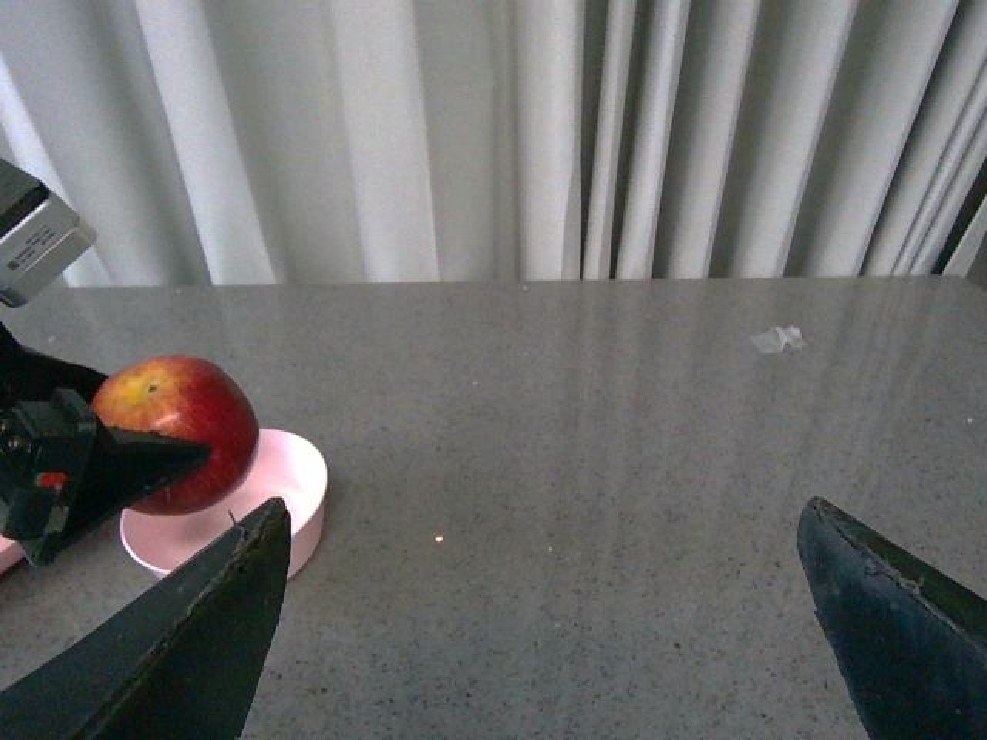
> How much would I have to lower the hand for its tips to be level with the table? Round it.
The tips are 0.23 m up.
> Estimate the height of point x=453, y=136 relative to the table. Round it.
Its height is 0.17 m.
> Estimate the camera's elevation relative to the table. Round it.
The camera is at 0.30 m.
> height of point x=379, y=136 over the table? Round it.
It's 0.17 m up.
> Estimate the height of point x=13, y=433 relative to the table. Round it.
Its height is 0.18 m.
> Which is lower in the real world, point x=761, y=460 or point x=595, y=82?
Point x=761, y=460 is lower.
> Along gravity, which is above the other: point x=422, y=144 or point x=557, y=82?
Point x=557, y=82 is higher.
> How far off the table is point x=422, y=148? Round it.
Its height is 0.16 m.
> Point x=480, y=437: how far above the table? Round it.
It's 0.00 m up.
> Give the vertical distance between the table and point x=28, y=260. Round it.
Its height is 0.22 m.
